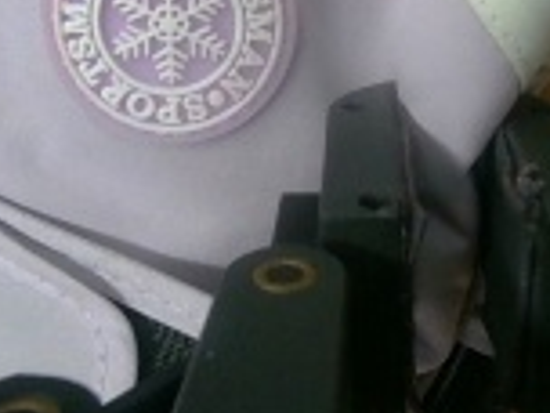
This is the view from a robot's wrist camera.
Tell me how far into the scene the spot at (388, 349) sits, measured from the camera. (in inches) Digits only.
3.2
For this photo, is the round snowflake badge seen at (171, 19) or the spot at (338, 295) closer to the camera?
spot at (338, 295)
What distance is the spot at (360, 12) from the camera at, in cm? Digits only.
9.8
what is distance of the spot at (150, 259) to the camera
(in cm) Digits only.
11.2
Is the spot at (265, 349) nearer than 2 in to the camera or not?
No
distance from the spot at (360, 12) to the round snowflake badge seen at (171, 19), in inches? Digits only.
0.9
